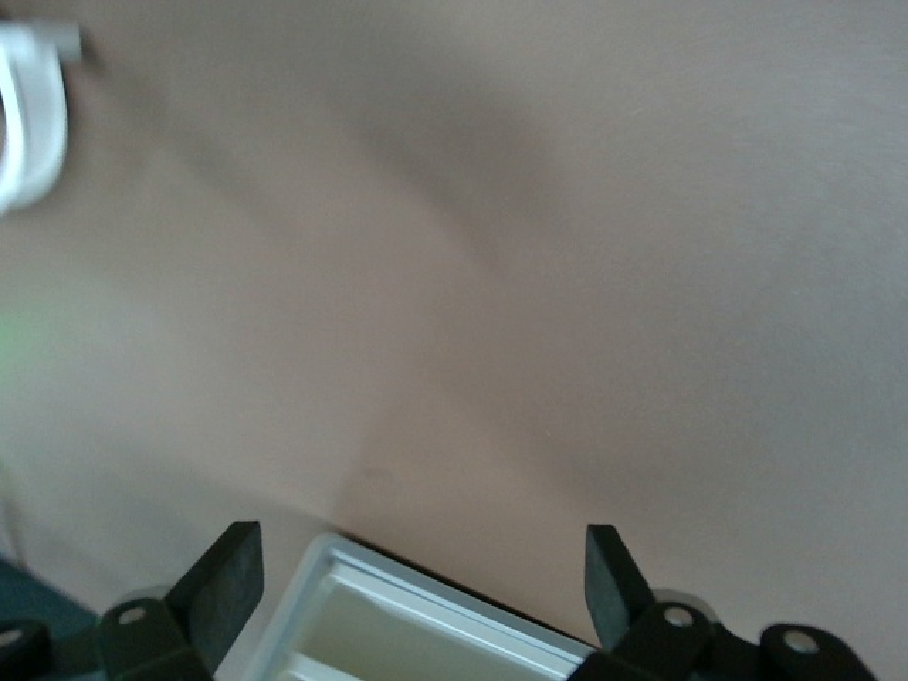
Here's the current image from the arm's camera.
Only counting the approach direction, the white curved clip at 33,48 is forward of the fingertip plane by 0.077 metres.
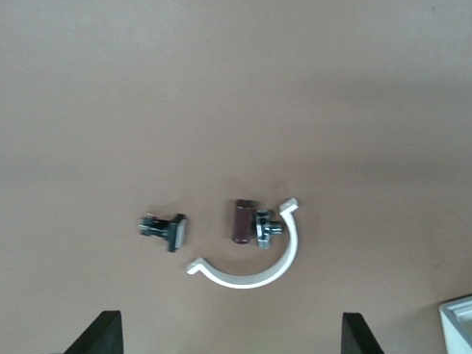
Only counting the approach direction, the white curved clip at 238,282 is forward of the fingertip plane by 0.418 metres.
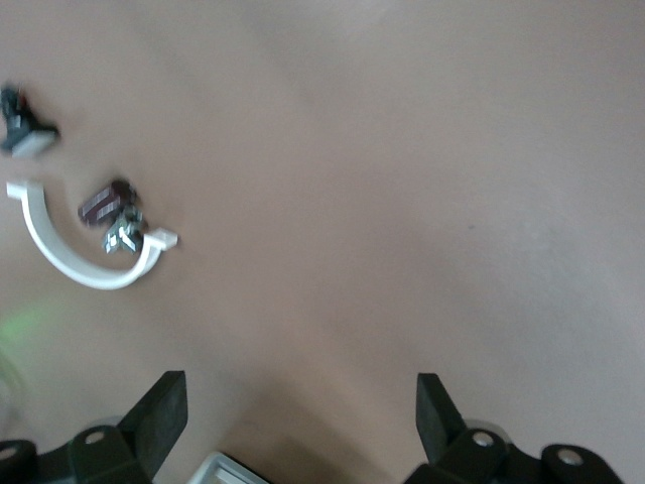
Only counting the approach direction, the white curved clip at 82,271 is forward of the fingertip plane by 0.298 metres.
